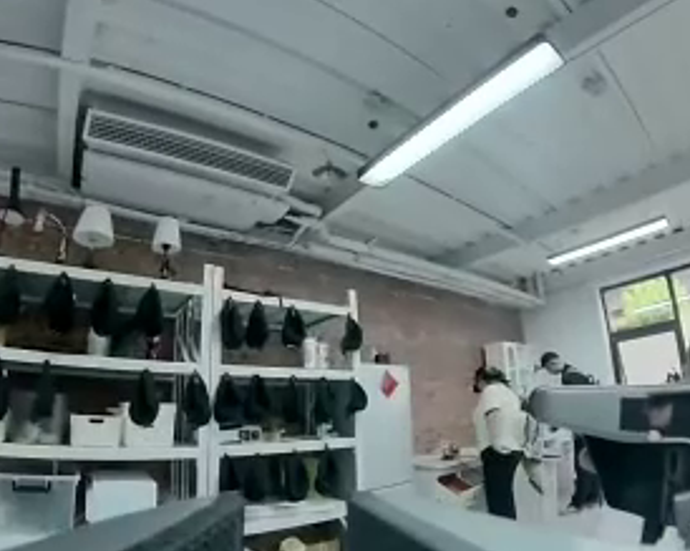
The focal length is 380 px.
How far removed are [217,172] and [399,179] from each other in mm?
1483

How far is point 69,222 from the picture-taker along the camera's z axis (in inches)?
91.38

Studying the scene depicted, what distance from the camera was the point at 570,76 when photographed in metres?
2.06

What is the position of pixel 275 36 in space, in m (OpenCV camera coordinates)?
(-0.327, -1.242, 1.784)

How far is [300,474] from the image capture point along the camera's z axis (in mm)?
2045

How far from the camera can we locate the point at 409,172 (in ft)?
9.90

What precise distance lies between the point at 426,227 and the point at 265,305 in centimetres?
222.1

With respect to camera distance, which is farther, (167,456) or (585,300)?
(585,300)

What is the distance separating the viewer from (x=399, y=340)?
3.95 meters

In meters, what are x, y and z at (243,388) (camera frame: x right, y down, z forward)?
(-0.564, 0.635, 2.012)

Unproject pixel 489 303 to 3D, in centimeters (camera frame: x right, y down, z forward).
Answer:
(204.6, 37.3, 527.8)

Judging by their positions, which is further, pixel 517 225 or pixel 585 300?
pixel 585 300

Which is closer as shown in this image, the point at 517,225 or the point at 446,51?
the point at 446,51

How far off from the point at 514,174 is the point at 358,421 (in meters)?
2.32

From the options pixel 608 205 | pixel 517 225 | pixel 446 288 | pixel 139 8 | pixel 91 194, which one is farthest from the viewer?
pixel 446 288

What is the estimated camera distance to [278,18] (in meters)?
1.69

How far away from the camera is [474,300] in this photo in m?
5.04

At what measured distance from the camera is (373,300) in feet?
12.82

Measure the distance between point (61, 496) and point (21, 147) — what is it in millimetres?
2410

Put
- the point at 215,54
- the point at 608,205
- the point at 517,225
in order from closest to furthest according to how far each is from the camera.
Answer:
1. the point at 215,54
2. the point at 608,205
3. the point at 517,225

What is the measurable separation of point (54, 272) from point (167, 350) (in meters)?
1.05

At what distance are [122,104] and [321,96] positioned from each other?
1231 mm

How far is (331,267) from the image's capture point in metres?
3.69
